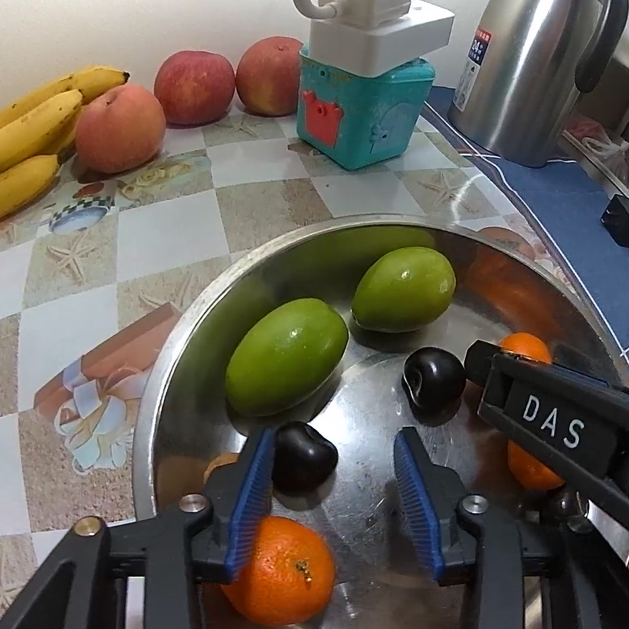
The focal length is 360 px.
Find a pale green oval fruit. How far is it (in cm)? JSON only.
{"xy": [407, 289], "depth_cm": 15.7}
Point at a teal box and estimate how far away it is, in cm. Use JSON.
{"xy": [361, 121], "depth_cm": 20.6}
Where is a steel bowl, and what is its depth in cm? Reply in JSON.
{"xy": [387, 625], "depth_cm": 11.2}
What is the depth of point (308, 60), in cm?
19.1
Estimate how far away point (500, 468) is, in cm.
15.1
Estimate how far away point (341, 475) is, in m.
0.14
